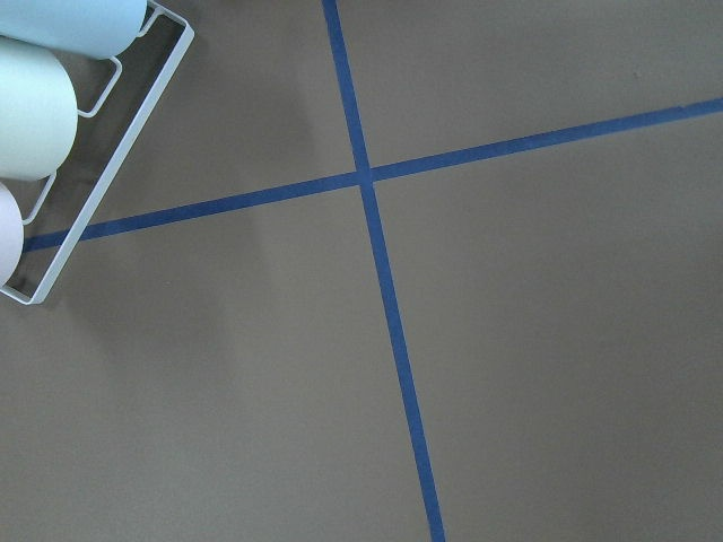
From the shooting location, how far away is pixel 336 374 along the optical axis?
1.238 feet

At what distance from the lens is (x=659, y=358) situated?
0.378 meters

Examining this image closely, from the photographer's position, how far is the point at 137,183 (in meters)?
0.376

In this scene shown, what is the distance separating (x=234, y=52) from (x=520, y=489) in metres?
0.375

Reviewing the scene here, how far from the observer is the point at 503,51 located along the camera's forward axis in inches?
14.88

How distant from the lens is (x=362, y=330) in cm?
37.8

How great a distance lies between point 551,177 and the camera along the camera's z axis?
1.240 feet

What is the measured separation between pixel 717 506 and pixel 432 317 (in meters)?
0.249

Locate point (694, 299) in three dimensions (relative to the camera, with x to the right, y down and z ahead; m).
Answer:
(0.240, 0.019, 0.378)

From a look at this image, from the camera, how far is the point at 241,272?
37.7cm

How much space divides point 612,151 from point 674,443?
215mm

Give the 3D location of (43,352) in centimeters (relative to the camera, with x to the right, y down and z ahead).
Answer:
(-22.9, 5.7, 37.6)

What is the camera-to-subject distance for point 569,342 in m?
0.378

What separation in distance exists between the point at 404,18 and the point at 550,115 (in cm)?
12.6

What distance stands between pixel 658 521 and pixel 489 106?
1.061ft

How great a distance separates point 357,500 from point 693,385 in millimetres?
256

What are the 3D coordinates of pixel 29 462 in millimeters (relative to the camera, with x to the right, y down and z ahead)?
(-239, 136, 376)

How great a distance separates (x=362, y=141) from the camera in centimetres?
37.7
